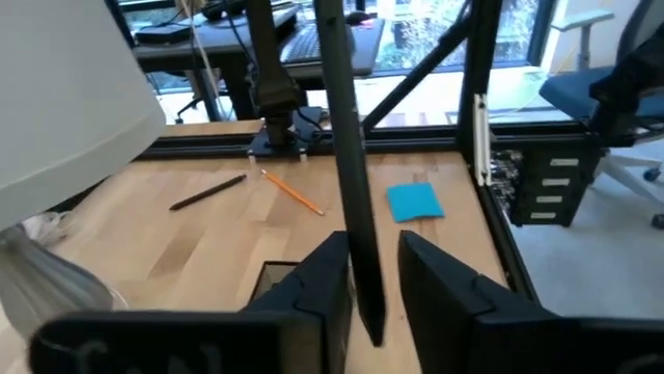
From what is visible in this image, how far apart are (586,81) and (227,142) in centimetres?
165.5

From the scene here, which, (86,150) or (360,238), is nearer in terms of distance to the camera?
(360,238)

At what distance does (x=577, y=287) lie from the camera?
126.3cm

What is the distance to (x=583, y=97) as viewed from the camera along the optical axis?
1.411m

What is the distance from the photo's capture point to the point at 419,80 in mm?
560

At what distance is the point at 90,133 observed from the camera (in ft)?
0.505

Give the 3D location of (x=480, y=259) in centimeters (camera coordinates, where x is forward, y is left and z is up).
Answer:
(43.4, -18.9, -8.8)

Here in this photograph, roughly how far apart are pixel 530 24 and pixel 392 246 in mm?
3273

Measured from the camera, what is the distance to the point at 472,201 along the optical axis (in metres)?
0.524

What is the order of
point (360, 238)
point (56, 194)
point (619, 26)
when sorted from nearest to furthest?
point (360, 238), point (56, 194), point (619, 26)

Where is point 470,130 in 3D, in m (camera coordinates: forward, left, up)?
(0.589, -0.239, 0.106)

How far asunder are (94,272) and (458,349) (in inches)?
22.08

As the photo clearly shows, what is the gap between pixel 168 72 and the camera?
97.8 cm

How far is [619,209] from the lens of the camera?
5.141 ft

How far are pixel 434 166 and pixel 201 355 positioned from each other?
0.606 meters

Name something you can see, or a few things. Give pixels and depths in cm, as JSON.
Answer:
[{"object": "orange pencil", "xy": [293, 192], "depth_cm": 58.1}, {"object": "thin dark pen", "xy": [209, 192], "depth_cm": 60.3}]

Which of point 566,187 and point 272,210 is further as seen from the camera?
point 566,187

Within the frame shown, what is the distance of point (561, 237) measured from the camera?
1.468m
